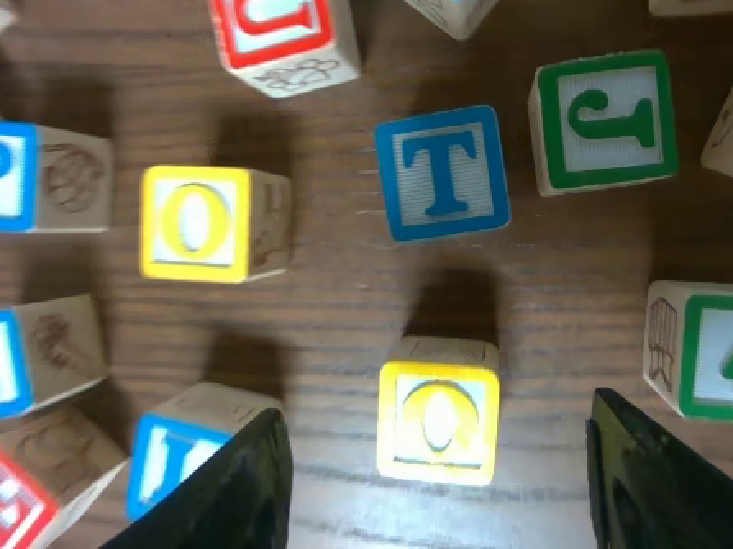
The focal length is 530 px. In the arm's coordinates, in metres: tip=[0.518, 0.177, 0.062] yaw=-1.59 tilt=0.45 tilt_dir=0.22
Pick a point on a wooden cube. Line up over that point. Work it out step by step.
Wooden cube: pixel (438, 377)
Spot straight below the gripper: (441, 392)
Gap right in the picture: about -0.001 m
Gap up in the picture: about 0.003 m
Picture right, in the arm's axes = (cos(yaw), sin(yaw)) = (cos(-1.59), sin(-1.59)) = (-0.019, -1.000)
Picture up, in the arm's axes = (-sin(yaw), cos(yaw)) = (1.000, -0.019)
Move = gap right * picture right + gap up * picture up = -0.001 * (-0.019, -1.000) + 0.003 * (1.000, -0.019) = (0.003, 0.001) m
New position = tip + move = (0.518, 0.177) + (0.003, 0.001) = (0.521, 0.178) m
Distance to move = sqrt(0.003^2 + 0.001^2) = 0.003 m
Lined up to begin with (within 0.02 m)? 0.003 < 0.02, so yes
